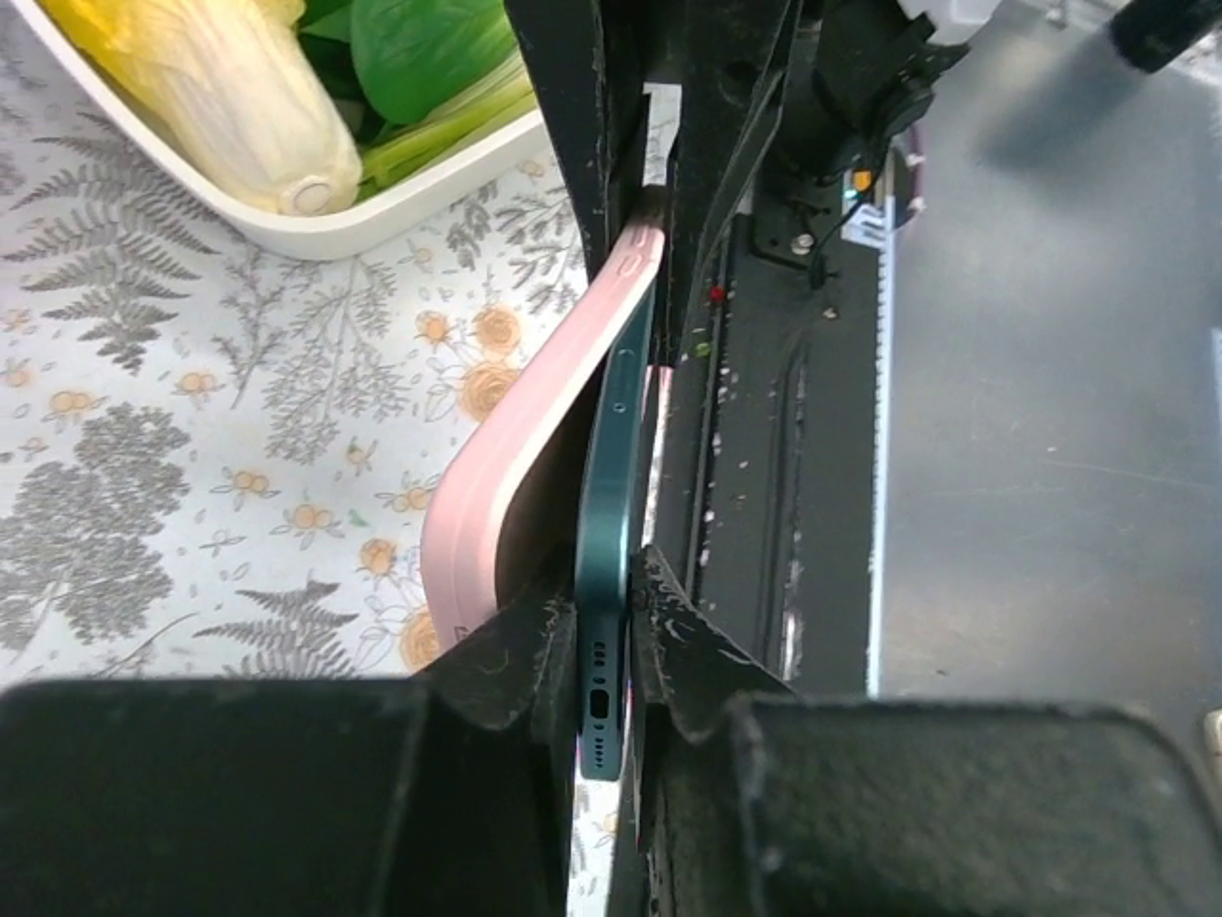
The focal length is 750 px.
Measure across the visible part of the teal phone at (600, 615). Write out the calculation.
Physical size ~ 8.1 cm
Opposite edges: (590, 778), (619, 337)
Size in the image = sqrt((619 - 590)**2 + (778 - 337)**2) = 442 px
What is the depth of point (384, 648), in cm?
39.5
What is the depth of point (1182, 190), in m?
0.687
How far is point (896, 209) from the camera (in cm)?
57.5
